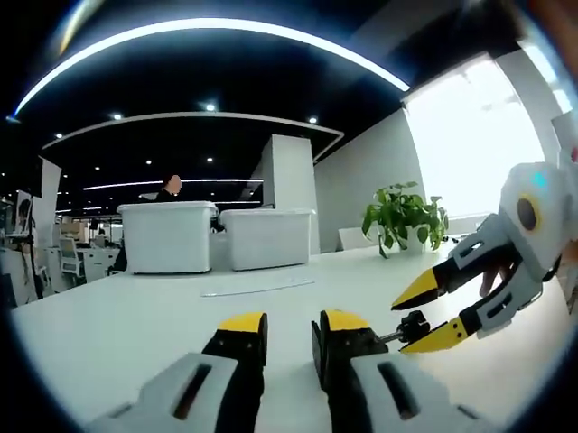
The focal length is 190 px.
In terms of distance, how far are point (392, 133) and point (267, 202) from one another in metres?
2.409

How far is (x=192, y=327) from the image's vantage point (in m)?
0.223

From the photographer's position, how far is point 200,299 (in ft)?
1.187

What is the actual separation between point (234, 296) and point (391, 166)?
2.864m

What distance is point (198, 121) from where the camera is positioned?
103.78 inches

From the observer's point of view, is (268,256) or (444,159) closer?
(268,256)

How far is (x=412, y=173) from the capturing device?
2.198m

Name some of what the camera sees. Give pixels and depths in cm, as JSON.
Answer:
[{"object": "knob", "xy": [414, 325], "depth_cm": 12.5}, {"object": "potted plant", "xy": [405, 216], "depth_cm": 69.3}]

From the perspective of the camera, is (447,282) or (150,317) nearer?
(447,282)

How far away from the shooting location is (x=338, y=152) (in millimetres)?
3869

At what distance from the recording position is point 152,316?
231 millimetres

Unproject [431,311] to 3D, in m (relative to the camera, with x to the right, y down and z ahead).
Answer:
(0.199, 0.134, 0.200)

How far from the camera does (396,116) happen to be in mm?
2311

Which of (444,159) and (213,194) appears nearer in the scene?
(444,159)

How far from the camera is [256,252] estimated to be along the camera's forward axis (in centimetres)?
75.5

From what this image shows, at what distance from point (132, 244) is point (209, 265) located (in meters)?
0.343

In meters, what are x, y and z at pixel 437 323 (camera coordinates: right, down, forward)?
(0.182, 0.133, 0.164)

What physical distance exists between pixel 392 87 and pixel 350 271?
9.298ft
